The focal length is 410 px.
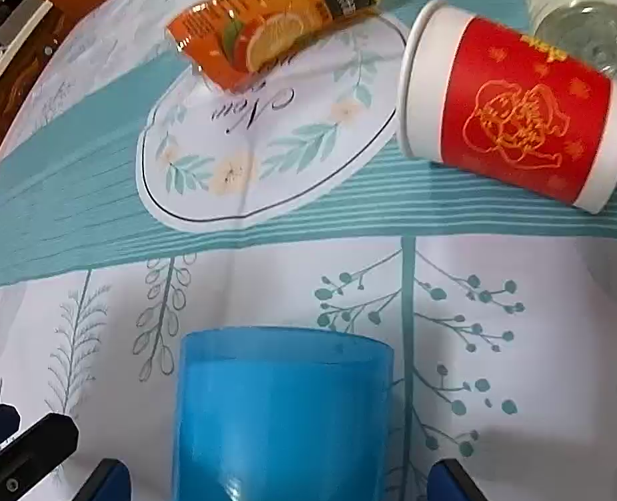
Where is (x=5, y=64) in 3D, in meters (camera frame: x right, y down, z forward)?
(-1.052, -0.774, 1.085)

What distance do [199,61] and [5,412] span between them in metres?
0.230

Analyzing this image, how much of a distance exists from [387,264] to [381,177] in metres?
0.043

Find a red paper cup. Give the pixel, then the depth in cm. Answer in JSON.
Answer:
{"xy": [517, 111], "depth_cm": 11.2}

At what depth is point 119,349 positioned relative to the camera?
20.7 centimetres

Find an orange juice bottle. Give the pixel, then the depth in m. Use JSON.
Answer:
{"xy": [277, 17], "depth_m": 0.214}

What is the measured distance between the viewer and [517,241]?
0.476 ft

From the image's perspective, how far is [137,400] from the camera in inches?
7.34

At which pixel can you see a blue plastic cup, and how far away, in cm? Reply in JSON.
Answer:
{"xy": [277, 490], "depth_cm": 8.7}

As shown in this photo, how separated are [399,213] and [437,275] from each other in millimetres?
33

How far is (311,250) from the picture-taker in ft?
0.590

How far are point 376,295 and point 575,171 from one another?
0.090 metres

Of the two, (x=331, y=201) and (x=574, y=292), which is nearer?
(x=574, y=292)

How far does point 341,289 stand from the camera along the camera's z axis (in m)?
0.166

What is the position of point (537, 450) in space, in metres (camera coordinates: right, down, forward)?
(0.080, 0.062, 0.110)

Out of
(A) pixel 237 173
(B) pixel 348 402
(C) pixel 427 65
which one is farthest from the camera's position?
(A) pixel 237 173

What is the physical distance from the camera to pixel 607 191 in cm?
10.8

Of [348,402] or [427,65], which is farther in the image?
[427,65]

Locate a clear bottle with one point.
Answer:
(597, 17)

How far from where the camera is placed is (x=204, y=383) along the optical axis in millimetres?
104

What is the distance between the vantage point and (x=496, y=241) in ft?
0.487
